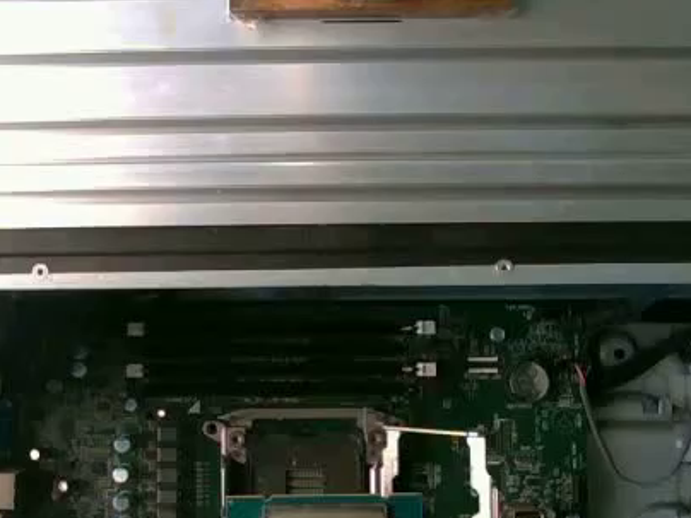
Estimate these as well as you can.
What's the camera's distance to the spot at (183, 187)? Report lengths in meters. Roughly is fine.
Approximately 0.37 meters.
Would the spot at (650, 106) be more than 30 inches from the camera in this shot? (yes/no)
No
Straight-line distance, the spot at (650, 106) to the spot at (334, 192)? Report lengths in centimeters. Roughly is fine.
Approximately 18 centimeters.
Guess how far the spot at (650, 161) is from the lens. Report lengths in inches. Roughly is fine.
It's about 15 inches away.
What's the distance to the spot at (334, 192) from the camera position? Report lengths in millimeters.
Maybe 378 millimeters.
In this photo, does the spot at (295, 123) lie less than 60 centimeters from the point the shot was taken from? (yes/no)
Yes
